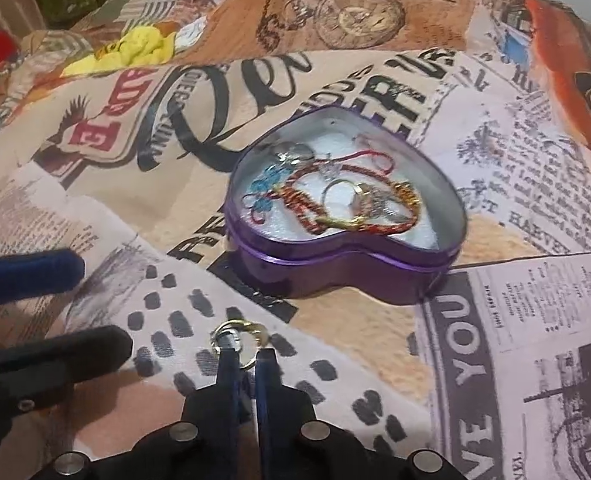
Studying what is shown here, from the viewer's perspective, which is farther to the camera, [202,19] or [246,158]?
[202,19]

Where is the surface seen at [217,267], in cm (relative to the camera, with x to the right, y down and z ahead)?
(-3.3, 1.1, 15.0)

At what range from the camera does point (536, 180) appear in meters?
0.196

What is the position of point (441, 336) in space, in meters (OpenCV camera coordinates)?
(0.063, 0.039, 0.141)

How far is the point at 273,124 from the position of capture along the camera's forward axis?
0.219 meters

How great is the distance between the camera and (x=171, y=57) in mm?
501

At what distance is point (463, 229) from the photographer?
0.449 ft

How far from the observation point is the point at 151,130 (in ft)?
0.769

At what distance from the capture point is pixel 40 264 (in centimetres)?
10.6

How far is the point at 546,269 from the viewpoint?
0.531ft

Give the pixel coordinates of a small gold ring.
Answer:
[237, 334]

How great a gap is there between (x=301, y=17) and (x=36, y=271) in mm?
483

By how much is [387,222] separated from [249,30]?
467 millimetres

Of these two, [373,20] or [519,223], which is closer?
[519,223]

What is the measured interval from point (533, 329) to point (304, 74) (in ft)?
0.818

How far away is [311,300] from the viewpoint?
14.6 cm

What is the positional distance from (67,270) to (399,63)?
0.266m

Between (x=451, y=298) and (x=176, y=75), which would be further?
(x=176, y=75)
